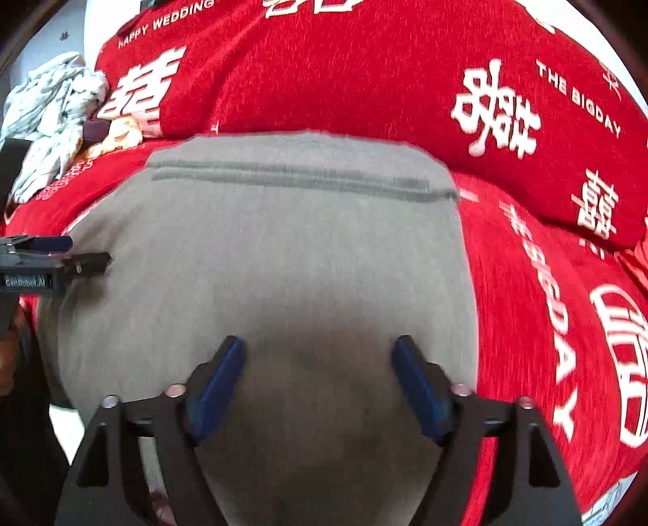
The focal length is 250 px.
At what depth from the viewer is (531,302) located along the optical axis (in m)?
0.145

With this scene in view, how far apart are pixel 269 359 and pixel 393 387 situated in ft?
0.201

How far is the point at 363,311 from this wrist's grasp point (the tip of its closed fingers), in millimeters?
29

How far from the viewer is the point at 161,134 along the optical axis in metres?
0.499

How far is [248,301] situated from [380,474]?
113 millimetres

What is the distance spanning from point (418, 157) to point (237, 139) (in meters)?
0.296

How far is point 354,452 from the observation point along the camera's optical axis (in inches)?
3.46

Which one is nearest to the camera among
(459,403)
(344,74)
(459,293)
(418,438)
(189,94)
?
(459,403)

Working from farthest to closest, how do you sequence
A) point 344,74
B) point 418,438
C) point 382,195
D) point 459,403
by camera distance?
point 344,74 → point 382,195 → point 418,438 → point 459,403

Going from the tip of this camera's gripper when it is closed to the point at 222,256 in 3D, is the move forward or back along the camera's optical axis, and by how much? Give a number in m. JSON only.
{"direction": "forward", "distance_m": 0.031}

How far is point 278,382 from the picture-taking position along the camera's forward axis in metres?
0.108

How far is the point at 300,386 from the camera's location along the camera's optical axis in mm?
107

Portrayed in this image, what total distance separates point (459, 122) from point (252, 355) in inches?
18.19

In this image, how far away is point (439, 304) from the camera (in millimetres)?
136

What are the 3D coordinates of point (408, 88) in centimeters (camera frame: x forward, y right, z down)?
(31.8, 15.5, -32.3)

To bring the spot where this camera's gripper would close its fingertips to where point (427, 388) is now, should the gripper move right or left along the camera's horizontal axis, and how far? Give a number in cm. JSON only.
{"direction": "right", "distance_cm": 3.7}

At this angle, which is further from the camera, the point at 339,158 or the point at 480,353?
the point at 339,158

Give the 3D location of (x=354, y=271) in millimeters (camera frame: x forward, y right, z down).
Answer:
(153, 22, -3)

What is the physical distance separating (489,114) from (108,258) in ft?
1.843

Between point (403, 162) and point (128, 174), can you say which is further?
point (128, 174)

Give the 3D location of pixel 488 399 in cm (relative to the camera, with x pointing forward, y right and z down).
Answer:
(6.5, 6.1, 4.4)

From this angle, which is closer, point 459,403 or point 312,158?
point 459,403

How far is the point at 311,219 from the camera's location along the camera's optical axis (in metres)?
0.189

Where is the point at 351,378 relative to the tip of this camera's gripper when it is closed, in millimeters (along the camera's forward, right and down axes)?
(-20, 14, 12)

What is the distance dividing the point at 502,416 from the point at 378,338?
0.075 metres

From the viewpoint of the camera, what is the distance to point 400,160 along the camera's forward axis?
11.77 inches

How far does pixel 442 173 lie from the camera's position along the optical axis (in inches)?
11.55
